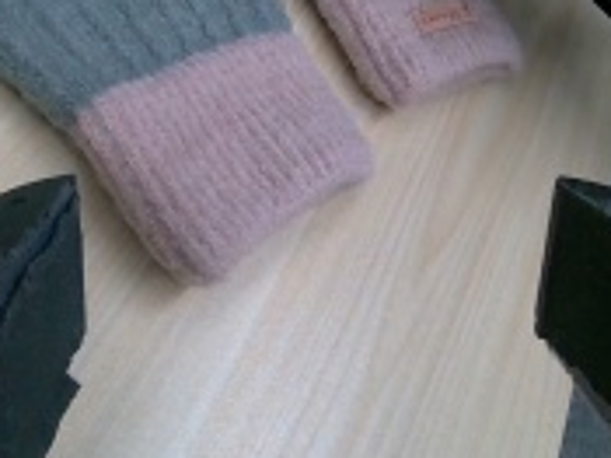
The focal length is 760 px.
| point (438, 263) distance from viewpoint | 245 mm. |
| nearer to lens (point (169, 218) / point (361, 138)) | Point (169, 218). |
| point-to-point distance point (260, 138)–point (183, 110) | 22 mm. |
